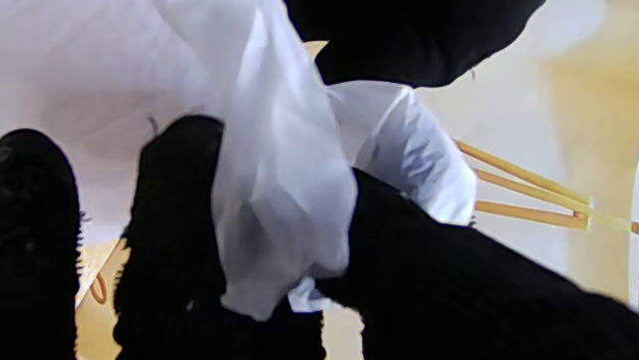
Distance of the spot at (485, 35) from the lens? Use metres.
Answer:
Around 0.137 metres.
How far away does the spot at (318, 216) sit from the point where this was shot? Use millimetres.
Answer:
It's roughly 83 millimetres from the lens.
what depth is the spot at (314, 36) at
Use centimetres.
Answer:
Around 15.2 centimetres.
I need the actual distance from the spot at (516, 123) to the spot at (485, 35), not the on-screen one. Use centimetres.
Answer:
Straight line: 44.6 centimetres.
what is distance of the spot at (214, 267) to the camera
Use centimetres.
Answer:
Close to 8.3 centimetres.
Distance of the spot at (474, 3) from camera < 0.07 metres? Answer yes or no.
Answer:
no
